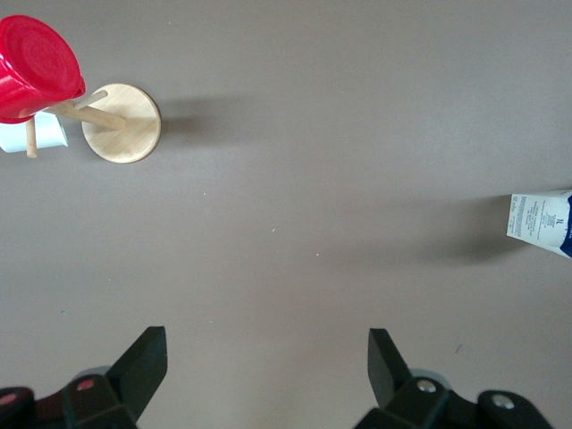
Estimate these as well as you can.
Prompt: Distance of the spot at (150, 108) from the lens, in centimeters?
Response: 55.1cm

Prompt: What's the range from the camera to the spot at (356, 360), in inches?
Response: 24.1in

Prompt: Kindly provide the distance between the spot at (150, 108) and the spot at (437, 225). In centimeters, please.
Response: 50.6cm

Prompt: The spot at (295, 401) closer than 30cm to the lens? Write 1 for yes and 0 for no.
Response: 0

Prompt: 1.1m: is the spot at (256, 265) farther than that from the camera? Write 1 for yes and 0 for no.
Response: 0

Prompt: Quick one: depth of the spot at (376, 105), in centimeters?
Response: 55.3cm

